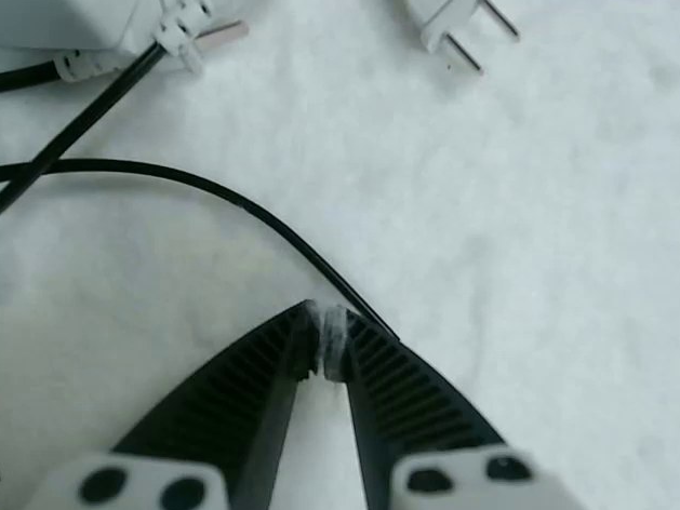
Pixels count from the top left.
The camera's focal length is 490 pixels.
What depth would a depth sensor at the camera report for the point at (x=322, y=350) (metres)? 0.127 metres
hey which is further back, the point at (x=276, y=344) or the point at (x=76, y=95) the point at (x=76, y=95)
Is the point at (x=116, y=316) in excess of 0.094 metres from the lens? yes
